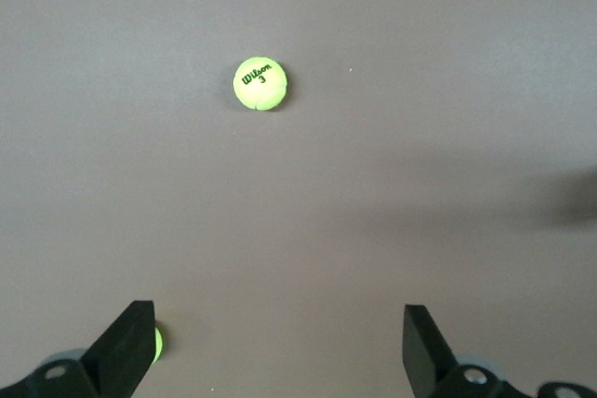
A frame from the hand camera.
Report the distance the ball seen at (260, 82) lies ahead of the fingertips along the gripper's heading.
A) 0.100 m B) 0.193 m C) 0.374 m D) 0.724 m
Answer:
C
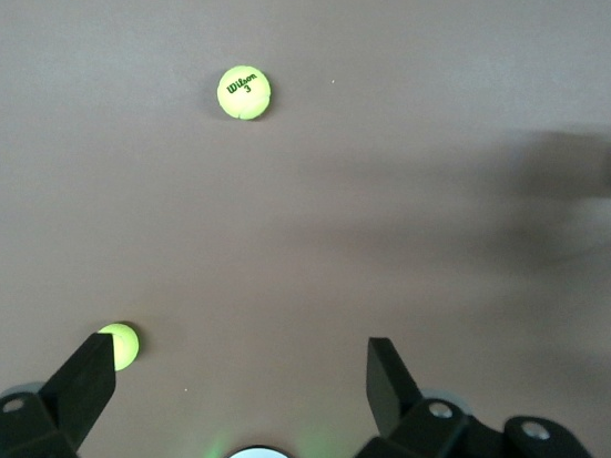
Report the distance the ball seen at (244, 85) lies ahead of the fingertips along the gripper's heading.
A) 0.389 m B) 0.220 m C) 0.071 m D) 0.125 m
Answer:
A
